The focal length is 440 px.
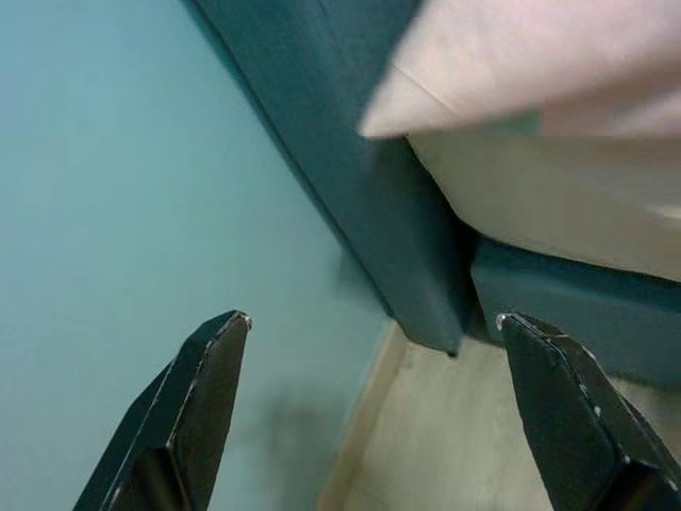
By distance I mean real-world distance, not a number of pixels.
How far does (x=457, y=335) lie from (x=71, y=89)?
1.927 feet

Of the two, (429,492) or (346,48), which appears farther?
(429,492)

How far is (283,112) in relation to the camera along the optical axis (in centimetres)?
36.5

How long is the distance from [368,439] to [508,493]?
211 millimetres

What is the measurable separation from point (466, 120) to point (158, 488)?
0.792 feet

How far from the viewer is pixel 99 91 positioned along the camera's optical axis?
264 millimetres

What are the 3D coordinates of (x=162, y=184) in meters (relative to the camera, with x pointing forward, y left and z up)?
(0.309, 0.131, 0.050)

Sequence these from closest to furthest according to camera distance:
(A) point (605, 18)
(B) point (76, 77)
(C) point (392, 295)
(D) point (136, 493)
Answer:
1. (D) point (136, 493)
2. (A) point (605, 18)
3. (B) point (76, 77)
4. (C) point (392, 295)

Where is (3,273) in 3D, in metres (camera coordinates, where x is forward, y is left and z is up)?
(0.241, 0.192, -0.010)

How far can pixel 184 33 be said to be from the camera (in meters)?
0.302

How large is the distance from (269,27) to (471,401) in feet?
1.990

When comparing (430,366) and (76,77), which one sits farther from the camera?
(430,366)

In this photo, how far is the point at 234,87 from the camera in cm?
34.5

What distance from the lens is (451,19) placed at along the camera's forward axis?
0.234 m

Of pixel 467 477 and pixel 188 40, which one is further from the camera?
pixel 467 477

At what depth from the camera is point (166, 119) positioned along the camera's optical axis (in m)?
0.303

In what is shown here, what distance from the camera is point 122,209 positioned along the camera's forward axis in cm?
29.0

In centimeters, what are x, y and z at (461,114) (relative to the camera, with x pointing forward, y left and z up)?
(25.0, -6.7, 8.1)

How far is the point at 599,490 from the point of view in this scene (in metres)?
0.070

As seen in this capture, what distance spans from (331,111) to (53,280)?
22.3cm

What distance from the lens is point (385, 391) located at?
2.300ft

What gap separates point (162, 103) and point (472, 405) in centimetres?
60.9

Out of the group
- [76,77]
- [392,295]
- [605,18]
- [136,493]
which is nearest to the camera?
[136,493]
